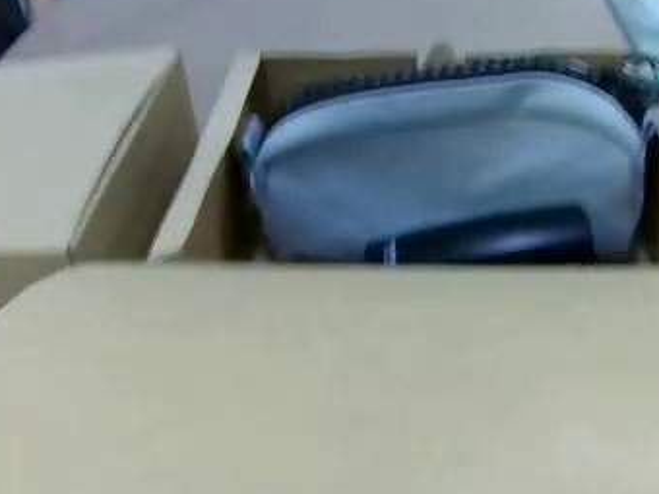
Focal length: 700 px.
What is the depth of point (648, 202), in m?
0.353
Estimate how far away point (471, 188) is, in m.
0.347
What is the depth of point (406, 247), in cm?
34.1
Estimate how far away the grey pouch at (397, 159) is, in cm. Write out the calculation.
Real size: about 20.3 cm
Edge pixels: (245, 162), (644, 156)
Apparent size = sqrt((644 - 245)^2 + (162 - 156)^2) = 399 px
Distance = focal length * real size / apparent size = 700 * 20.3 / 399 = 35.6 cm
